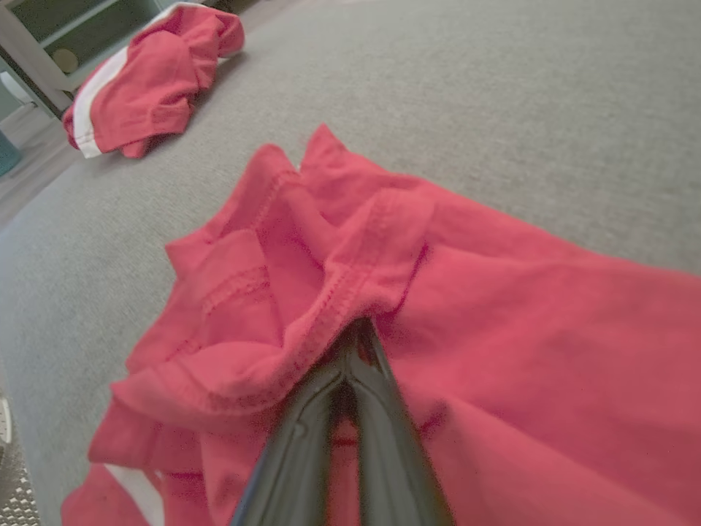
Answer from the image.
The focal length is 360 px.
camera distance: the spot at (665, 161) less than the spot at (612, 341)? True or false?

False.

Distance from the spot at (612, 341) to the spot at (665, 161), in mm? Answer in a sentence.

Between the spot at (665, 161) and the spot at (612, 341), the distance is 84 mm.

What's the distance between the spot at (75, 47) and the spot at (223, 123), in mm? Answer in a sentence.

Between the spot at (75, 47) and the spot at (223, 123), the distance is 1950 mm.

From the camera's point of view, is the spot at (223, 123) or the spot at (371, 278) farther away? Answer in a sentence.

Out of the spot at (371, 278) and the spot at (223, 123), the one further from the camera is the spot at (223, 123).

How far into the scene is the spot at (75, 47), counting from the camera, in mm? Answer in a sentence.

The z-distance from the camera to the spot at (75, 47) is 1599 mm.

